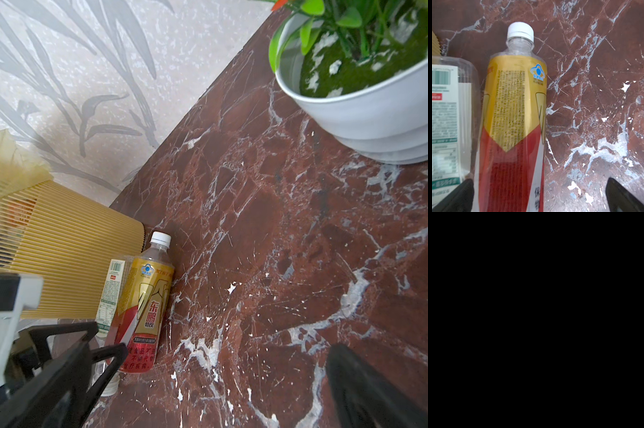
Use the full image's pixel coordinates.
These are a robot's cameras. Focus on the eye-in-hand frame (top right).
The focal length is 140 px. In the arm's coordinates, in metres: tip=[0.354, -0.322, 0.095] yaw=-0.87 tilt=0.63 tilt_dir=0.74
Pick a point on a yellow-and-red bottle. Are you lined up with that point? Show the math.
Yellow-and-red bottle: at (514, 124)
Where the gripper would land if lowered vertically: (538, 177)
Error right in the picture ≈ -0.021 m
Error up in the picture ≈ 0.041 m
Picture right, in the arm's axes = (cos(yaw), sin(yaw)) = (cos(-0.87), sin(-0.87)) = (0.645, -0.764)
Picture up, in the arm's axes = (-sin(yaw), cos(yaw)) = (0.764, 0.645)
Move = error right × picture right + error up × picture up = -0.021 × (0.645, -0.764) + 0.041 × (0.764, 0.645) = (0.018, 0.042) m
Target = tip + move = (0.354, -0.322) + (0.018, 0.042) = (0.372, -0.280) m
Length of the move = √(0.018² + 0.042²) = 0.046 m
Lined up (within 0.02 m)? 0.046 ≥ 0.02, so no
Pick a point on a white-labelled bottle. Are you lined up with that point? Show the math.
White-labelled bottle: at (434, 124)
Where the gripper would land if lowered vertically: (538, 177)
Error right in the picture ≈ -0.093 m
Error up in the picture ≈ 0.042 m
Picture right, in the arm's axes = (cos(yaw), sin(yaw)) = (cos(-0.87), sin(-0.87)) = (0.645, -0.764)
Picture up, in the arm's axes = (-sin(yaw), cos(yaw)) = (0.764, 0.645)
Move = error right × picture right + error up × picture up = -0.093 × (0.645, -0.764) + 0.042 × (0.764, 0.645) = (-0.028, 0.098) m
Target = tip + move = (0.354, -0.322) + (-0.028, 0.098) = (0.326, -0.224) m
Length of the move = √((-0.028)² + 0.098²) = 0.102 m
Lined up (within 0.02 m)? 0.102 ≥ 0.02, so no
